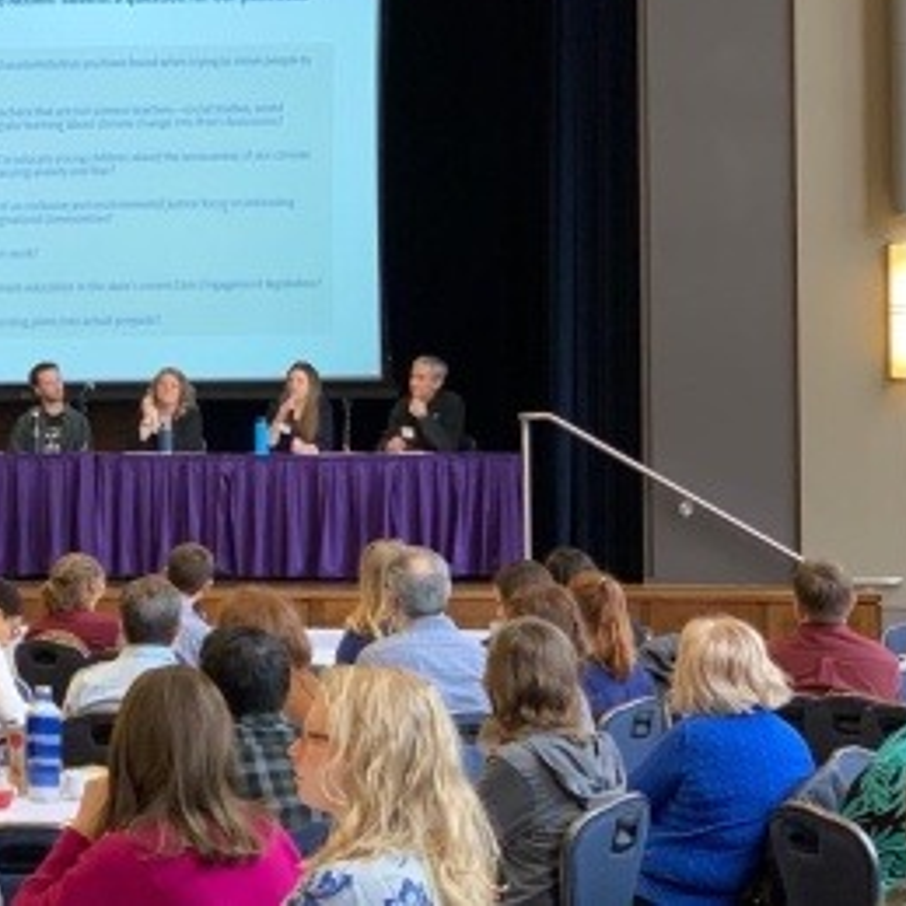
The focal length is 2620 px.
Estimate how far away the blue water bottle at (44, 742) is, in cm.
603.1
